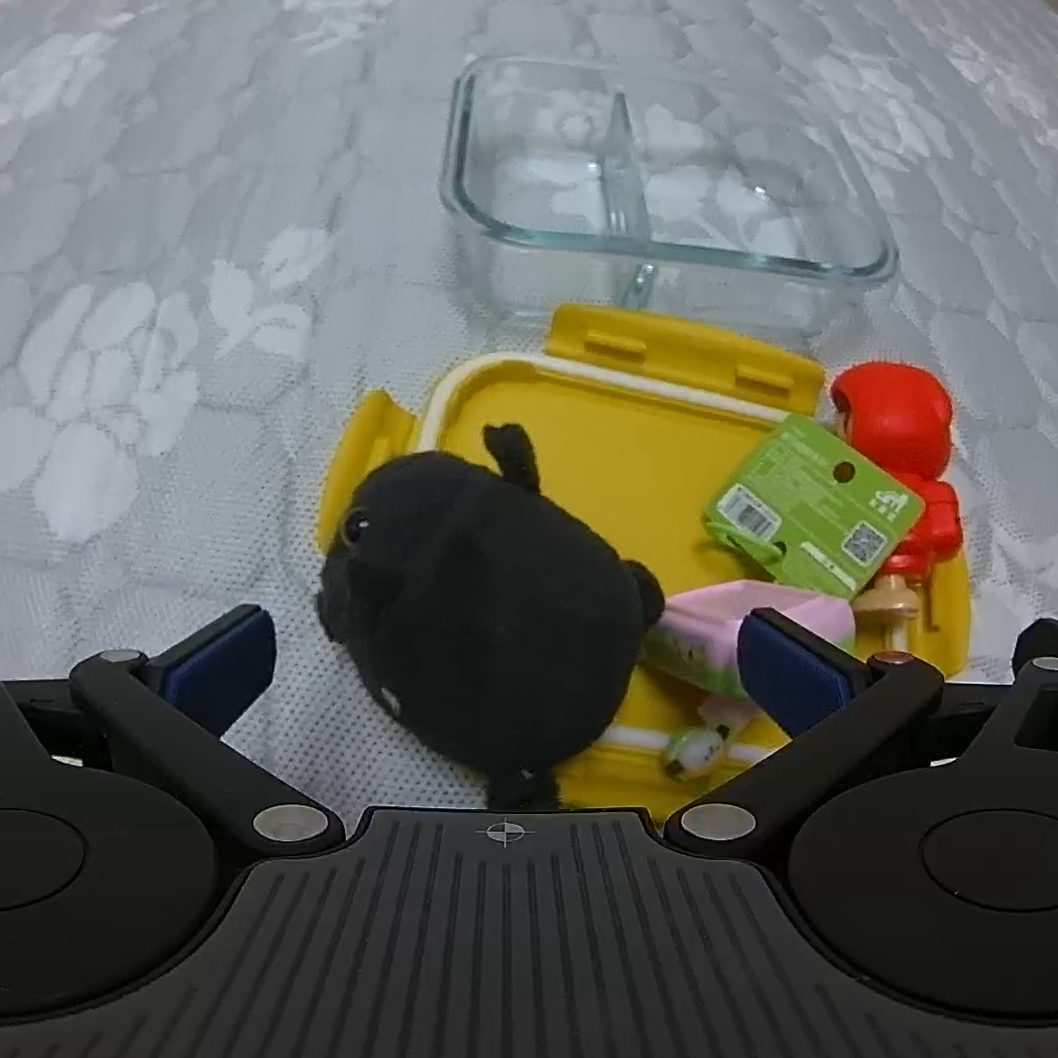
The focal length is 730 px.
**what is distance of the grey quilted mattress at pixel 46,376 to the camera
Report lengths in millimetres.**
Around 265 millimetres

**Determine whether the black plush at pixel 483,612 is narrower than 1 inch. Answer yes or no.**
No

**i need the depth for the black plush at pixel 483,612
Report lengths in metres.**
Around 0.162 metres

